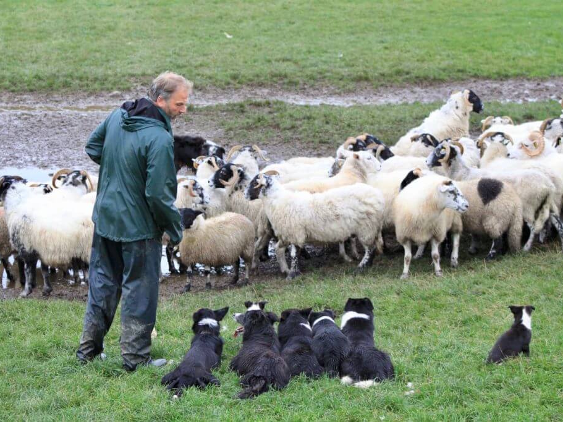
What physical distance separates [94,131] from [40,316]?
297 cm

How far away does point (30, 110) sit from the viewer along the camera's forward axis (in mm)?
19226

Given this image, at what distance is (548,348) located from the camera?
6613mm

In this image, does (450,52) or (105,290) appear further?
(450,52)

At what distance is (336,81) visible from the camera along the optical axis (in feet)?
71.2

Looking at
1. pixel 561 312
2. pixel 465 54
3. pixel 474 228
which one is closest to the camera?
pixel 561 312

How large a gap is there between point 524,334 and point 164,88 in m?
3.54

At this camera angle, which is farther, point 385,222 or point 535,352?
point 385,222

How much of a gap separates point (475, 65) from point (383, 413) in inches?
768

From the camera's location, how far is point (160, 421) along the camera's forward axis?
5495 millimetres

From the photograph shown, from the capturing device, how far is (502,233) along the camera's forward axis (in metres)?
10.4

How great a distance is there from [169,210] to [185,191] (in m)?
5.74

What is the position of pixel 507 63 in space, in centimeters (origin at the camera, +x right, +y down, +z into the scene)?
(688, -450, 2360)

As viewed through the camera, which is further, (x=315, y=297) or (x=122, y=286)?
(x=315, y=297)

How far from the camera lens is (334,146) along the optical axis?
1593cm

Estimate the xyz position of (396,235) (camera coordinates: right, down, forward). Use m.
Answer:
(1.58, 0.34, 10.65)

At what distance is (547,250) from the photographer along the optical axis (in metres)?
10.4

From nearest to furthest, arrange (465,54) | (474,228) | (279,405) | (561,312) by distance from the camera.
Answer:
(279,405)
(561,312)
(474,228)
(465,54)

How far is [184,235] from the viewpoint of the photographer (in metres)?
10.5

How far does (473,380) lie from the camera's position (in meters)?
5.99

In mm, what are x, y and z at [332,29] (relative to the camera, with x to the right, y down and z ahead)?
(1840, -6575, 28134)

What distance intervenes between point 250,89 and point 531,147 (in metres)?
10.2

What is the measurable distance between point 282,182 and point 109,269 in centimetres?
647
